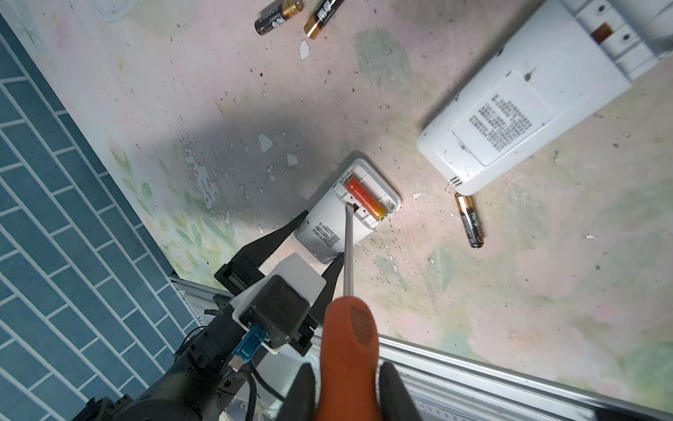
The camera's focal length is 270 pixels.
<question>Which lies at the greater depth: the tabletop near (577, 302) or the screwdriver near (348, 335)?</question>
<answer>tabletop</answer>
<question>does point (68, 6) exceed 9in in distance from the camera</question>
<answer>yes</answer>
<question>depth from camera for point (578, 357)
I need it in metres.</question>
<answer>0.213</answer>
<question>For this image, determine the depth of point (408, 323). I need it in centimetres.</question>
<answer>30.5</answer>
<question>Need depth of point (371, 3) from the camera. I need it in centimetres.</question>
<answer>17.7</answer>
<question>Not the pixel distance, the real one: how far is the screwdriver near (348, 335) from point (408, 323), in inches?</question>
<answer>9.6</answer>
